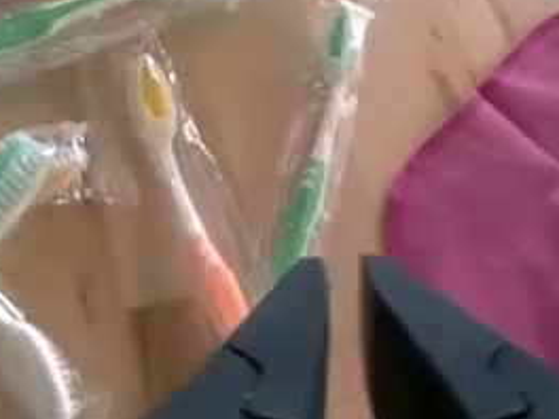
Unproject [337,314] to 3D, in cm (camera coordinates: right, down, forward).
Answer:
(1.9, 3.3, 21.9)

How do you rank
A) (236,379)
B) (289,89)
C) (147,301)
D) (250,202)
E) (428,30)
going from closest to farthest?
(236,379) → (147,301) → (250,202) → (289,89) → (428,30)

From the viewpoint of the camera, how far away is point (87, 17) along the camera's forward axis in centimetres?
22.7

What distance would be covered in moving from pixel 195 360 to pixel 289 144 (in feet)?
0.262

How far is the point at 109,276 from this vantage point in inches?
8.10

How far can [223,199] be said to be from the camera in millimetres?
224

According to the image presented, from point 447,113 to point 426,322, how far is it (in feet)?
0.638

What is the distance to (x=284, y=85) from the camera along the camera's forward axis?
24.8 cm

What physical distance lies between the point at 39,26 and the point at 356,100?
0.370ft

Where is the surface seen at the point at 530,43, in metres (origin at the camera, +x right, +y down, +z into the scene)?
(0.106, -0.071, 0.285)

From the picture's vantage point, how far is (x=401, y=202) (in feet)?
0.786

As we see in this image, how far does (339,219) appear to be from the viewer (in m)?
0.233

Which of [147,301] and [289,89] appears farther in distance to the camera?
[289,89]

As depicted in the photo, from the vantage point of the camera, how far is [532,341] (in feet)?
0.733

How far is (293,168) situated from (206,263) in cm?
4.5

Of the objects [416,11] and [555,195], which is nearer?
[555,195]

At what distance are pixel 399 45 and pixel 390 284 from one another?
195 millimetres

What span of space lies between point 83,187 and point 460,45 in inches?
6.38

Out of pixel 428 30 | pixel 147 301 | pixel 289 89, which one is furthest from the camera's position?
pixel 428 30

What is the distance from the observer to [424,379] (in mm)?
75

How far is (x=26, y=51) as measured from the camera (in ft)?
0.719

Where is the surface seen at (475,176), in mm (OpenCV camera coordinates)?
(71, -12, 249)

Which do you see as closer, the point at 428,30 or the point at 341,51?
the point at 341,51
